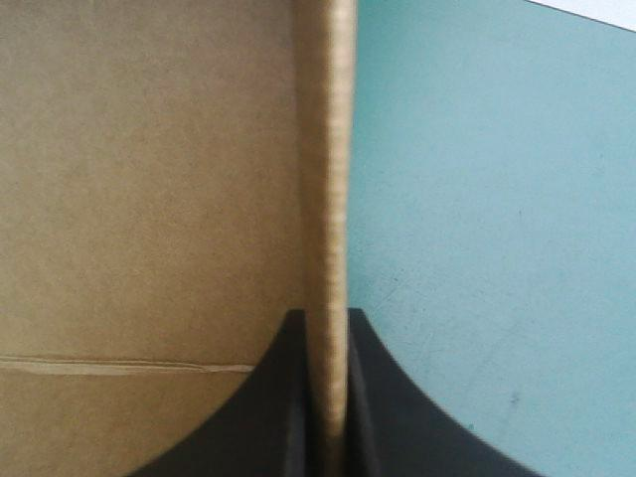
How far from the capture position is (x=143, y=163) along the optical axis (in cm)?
16.2

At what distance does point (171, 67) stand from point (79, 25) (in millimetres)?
30

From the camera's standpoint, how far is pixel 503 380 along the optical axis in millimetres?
368

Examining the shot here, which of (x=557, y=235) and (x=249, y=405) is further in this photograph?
(x=557, y=235)

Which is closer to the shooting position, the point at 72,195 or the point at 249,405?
the point at 249,405

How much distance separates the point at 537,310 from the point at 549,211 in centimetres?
8.4

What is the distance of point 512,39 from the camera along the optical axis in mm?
468

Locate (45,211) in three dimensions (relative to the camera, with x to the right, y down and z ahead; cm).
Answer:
(-9.2, -0.1, 16.8)

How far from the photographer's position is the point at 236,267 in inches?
6.67

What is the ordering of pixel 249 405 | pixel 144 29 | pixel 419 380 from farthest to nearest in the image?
pixel 419 380
pixel 144 29
pixel 249 405

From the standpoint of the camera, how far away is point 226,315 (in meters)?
0.174

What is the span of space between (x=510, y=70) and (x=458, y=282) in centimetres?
20.9

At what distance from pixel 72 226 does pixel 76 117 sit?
0.121 feet

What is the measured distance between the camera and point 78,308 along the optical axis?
177 millimetres

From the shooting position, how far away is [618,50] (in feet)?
1.505

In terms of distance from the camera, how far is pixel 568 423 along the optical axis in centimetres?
35.6

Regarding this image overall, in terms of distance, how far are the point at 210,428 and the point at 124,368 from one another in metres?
0.128

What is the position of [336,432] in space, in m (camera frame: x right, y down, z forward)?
(0.004, 0.040, 0.091)

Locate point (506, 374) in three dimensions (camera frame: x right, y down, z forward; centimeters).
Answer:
(14.1, 11.8, 36.9)

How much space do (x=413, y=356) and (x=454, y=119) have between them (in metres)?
0.210

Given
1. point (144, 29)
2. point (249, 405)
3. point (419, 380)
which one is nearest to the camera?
point (249, 405)

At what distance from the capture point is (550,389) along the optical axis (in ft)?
1.195
